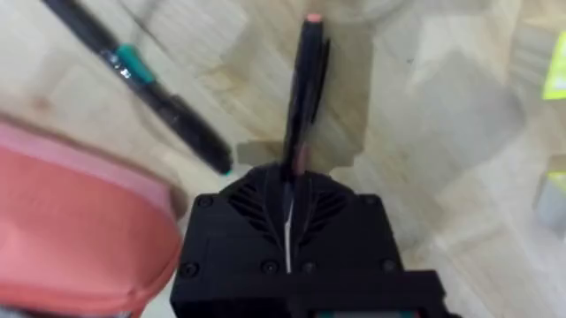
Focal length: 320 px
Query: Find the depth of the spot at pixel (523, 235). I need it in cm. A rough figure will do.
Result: 23 cm.
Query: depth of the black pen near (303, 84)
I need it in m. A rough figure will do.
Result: Maybe 0.17 m.
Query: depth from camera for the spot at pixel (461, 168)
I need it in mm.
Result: I'd say 201 mm.
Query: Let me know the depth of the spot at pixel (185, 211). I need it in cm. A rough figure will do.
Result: I'd estimate 23 cm.
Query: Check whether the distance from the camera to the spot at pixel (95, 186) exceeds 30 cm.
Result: nope
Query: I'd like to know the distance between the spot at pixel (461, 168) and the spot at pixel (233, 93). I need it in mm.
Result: Looks like 147 mm.
